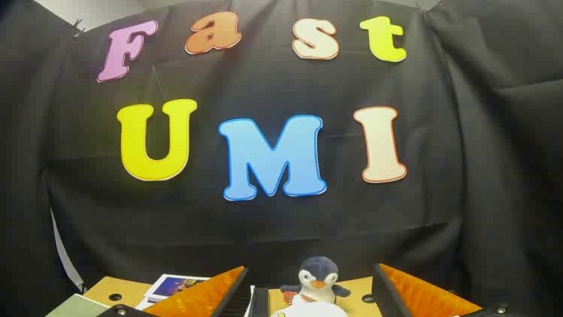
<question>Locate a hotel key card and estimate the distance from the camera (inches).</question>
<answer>This photo doesn't show any hotel key card.</answer>
<question>Tell me the distance between the spot at (176, 144) and the spot at (162, 217). Report lengths in inches.</question>
<answer>12.1 in</answer>
<question>Find the penguin plush and give the pixel.</question>
<answer>(319, 278)</answer>
